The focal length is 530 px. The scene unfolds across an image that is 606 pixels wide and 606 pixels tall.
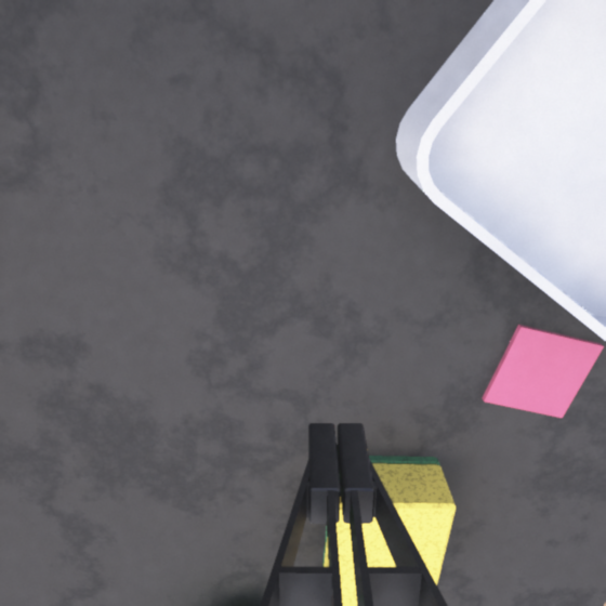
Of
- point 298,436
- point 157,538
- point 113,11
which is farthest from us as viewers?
point 157,538

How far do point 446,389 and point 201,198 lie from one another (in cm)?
17.3

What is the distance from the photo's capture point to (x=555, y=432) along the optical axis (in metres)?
0.32

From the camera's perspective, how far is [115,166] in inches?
9.73

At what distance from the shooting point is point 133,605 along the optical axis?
38.1cm

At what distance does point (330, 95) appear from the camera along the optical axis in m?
0.24

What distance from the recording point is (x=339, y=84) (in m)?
0.23

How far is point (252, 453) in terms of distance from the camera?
324mm

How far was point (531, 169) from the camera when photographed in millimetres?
251

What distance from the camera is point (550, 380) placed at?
30.4 cm

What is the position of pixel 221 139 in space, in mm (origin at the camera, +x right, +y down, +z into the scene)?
(-37, -75, 244)

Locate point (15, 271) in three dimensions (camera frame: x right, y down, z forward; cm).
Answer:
(-14.4, -1.6, 26.8)

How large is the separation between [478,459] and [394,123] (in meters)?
0.21

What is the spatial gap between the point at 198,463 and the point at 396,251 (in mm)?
176

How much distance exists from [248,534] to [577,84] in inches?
12.50

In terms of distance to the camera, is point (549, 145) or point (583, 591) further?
point (583, 591)

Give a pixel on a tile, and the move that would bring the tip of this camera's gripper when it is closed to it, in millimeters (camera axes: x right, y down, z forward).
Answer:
(541, 371), offset (124, -5, 129)

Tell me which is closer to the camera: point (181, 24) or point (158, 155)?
point (181, 24)
